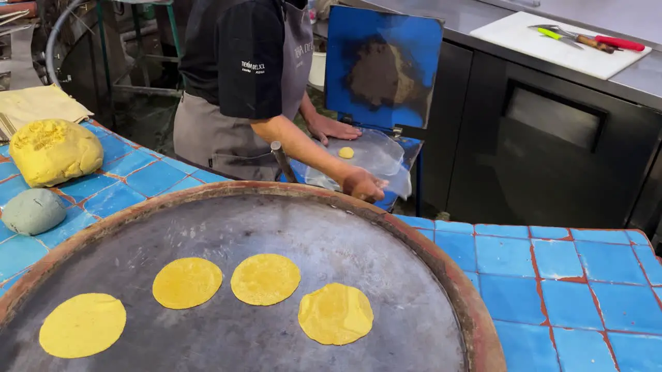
The segment joining the white cutting board at column 555, row 49 and the knife with red handle at column 620, row 43 has a length of 17 cm.
Along the camera's viewing axis, the knife with red handle is 166 cm out.
The distance separating the spot at column 82, row 151 and the yellow tortilla at column 83, row 325 is roughly 45 cm.
Seen from the camera, the white cutting board lies at a depth of 169 cm.
Seen from the camera, the yellow tortilla at column 83, row 325 lies at a depth of 95 cm.
